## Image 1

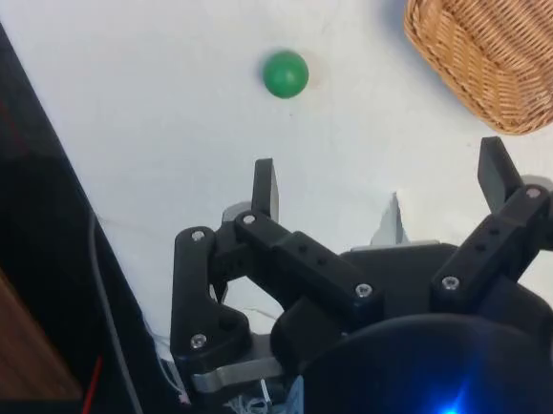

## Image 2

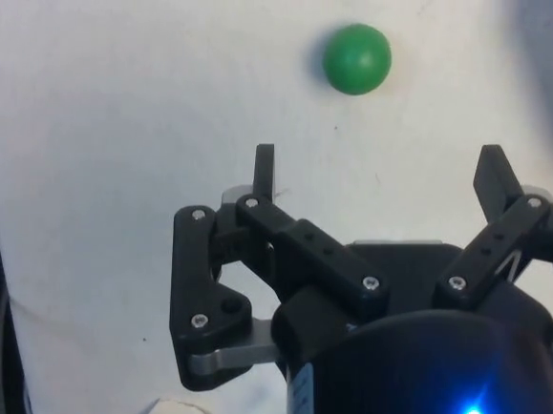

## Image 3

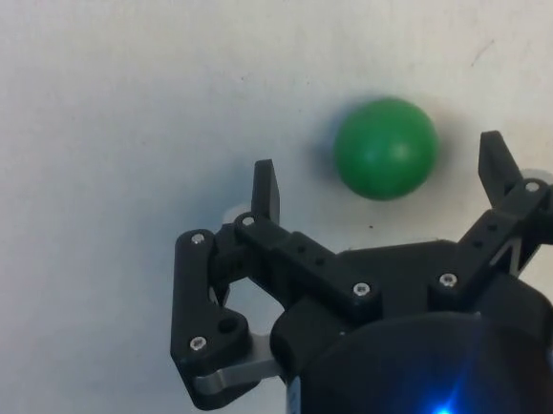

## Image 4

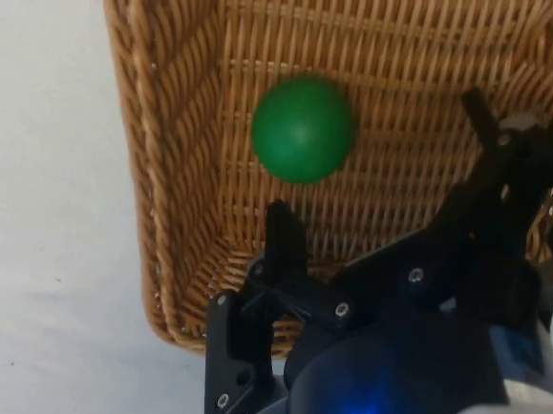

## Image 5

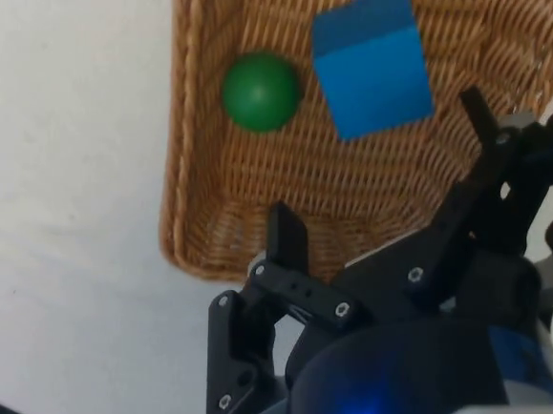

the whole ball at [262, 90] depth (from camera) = 30.4 centimeters
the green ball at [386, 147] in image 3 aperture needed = 4.4 centimeters
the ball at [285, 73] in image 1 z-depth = 54.2 centimeters
